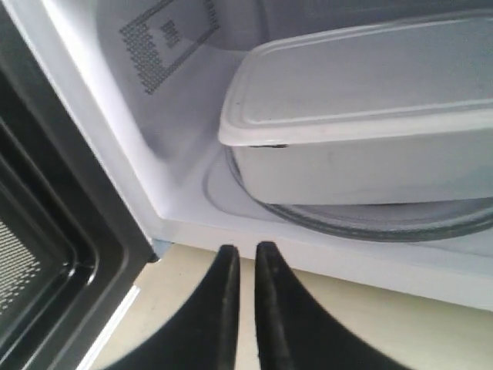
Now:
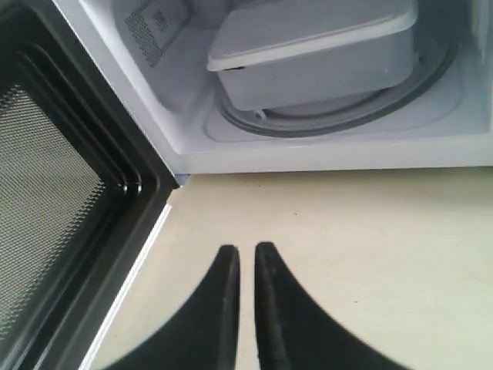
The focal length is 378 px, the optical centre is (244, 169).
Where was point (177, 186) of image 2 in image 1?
[154, 258]
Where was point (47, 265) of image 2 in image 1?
out of view
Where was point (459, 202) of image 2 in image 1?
out of view
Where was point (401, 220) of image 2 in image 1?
out of view
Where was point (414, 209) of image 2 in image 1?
out of view
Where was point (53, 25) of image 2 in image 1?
out of view
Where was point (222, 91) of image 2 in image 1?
hidden
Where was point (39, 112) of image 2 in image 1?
out of view
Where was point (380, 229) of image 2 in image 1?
out of view
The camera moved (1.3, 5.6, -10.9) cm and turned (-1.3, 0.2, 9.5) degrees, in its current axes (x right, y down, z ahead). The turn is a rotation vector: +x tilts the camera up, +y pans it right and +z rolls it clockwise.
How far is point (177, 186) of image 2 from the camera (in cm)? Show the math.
Same point in image 1: (154, 258)
Lens distortion: small
With the camera's turn undone = (154, 258) rotated by (1.3, -0.2, -9.5) degrees = (168, 263)
Shift in y = 263 − 186 = 77 px
Pixels from centre = 263 − 169 = 94 px
Depth = (focal length × move down − pixels from centre × move ahead) / shift = (378 × 5.6 − 94 × (-10.9)) / 77 = (2116.8 − (-1024.6)) / 77 = 3141.4 / 77 = 40.8 cm
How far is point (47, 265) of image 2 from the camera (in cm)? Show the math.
Same point in image 1: out of view, so can't triangulate
Depth ≈ 29.9 cm
